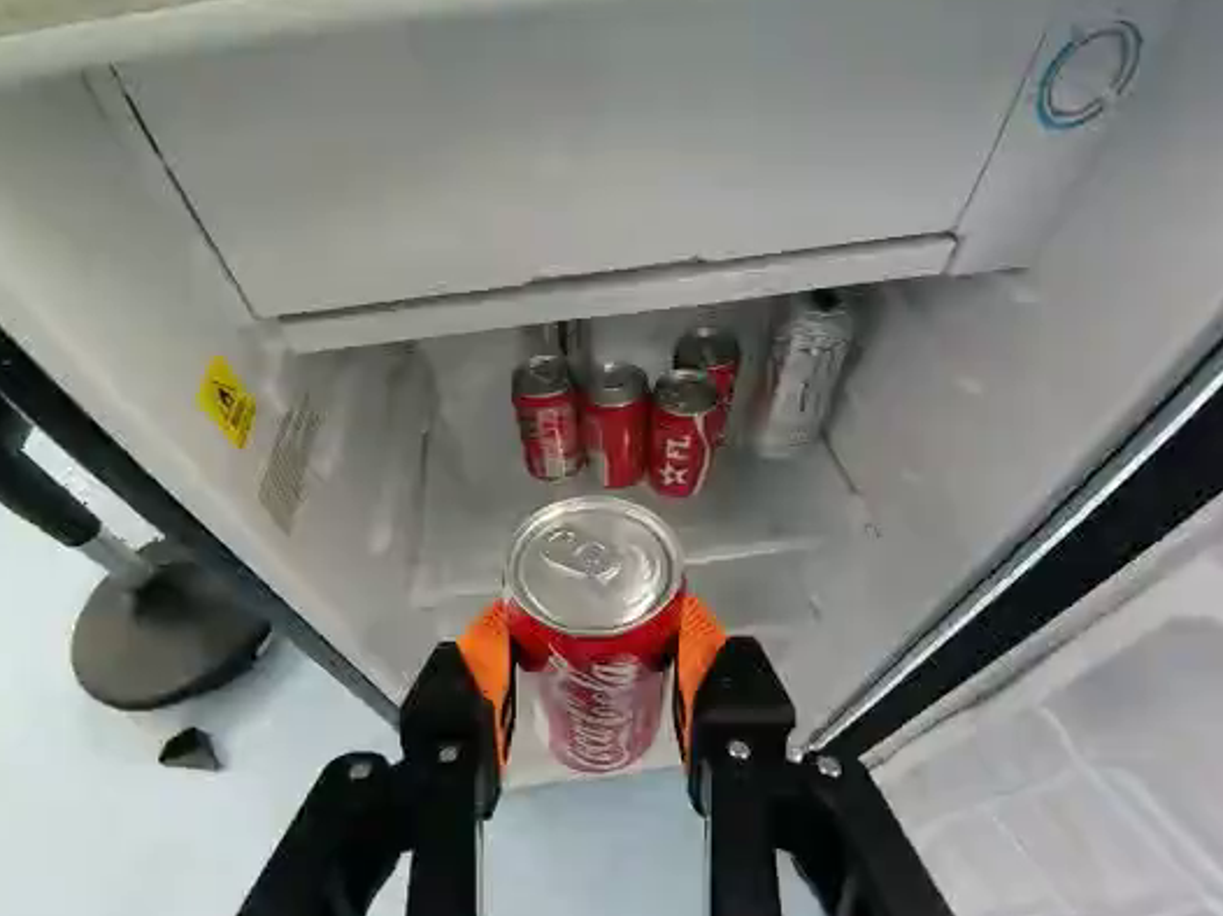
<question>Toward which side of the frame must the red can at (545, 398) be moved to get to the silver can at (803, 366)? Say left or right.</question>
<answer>right</answer>
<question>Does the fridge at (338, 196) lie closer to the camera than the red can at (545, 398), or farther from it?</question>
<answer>closer</answer>
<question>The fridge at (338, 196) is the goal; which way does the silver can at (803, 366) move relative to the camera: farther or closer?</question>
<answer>closer</answer>
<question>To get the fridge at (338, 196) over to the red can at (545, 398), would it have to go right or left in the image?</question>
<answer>right</answer>
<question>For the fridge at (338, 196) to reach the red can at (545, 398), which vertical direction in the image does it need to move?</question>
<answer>down</answer>
